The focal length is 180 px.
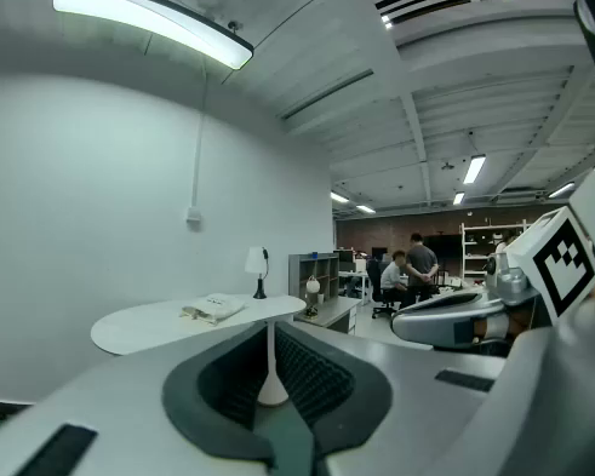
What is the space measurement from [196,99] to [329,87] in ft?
3.89

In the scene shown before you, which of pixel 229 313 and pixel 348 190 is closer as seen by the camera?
pixel 229 313

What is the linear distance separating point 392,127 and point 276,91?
1495mm

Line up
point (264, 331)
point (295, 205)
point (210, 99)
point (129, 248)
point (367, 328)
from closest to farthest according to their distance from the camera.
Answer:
point (264, 331)
point (129, 248)
point (210, 99)
point (295, 205)
point (367, 328)

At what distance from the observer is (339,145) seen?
100.48 inches

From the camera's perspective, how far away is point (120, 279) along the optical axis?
726mm

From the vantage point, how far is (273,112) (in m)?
1.75

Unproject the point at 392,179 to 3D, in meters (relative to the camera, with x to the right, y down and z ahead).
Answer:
(2.067, -1.239, 3.732)

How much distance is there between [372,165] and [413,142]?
91.1cm

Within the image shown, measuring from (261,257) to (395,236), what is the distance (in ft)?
17.24

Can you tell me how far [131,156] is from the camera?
0.77 m

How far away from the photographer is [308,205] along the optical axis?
7.018 ft

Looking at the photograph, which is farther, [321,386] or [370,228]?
[370,228]

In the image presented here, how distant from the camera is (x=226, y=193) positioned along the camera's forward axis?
130.3cm

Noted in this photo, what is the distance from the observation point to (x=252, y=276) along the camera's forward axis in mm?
1476

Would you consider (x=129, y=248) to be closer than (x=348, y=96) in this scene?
Yes

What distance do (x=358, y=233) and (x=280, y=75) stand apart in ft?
15.07

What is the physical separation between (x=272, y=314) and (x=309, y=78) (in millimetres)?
1881

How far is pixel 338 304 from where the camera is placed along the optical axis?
2077 millimetres

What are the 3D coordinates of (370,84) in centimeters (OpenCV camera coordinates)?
(66.9, -130.6, 127.2)

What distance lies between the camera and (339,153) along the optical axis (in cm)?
277.4

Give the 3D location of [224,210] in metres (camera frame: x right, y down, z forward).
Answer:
(-0.545, -0.213, 1.294)

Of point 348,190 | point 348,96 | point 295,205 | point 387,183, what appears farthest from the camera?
point 348,190
